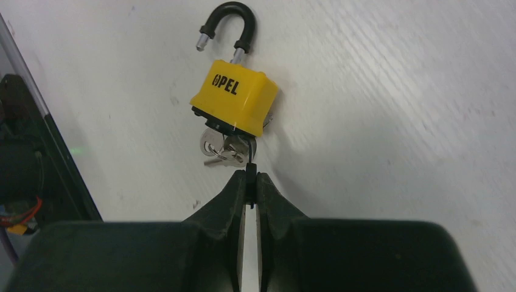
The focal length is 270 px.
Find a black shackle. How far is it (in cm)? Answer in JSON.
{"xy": [207, 28], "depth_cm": 17.3}
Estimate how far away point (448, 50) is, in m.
0.136
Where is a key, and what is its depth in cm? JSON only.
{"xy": [212, 138], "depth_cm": 18.1}
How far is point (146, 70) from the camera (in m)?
0.216
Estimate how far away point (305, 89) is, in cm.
16.7
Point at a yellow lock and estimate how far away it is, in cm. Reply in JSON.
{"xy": [233, 100], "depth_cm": 14.3}
